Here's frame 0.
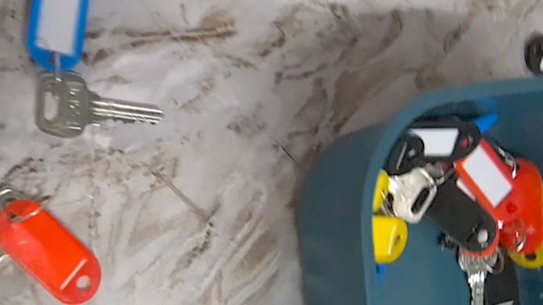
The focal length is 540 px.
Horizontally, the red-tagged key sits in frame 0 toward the left.
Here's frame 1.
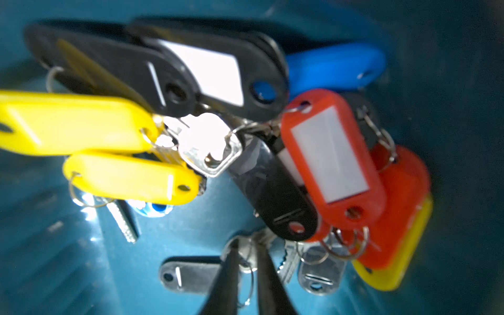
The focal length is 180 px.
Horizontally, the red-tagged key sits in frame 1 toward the right.
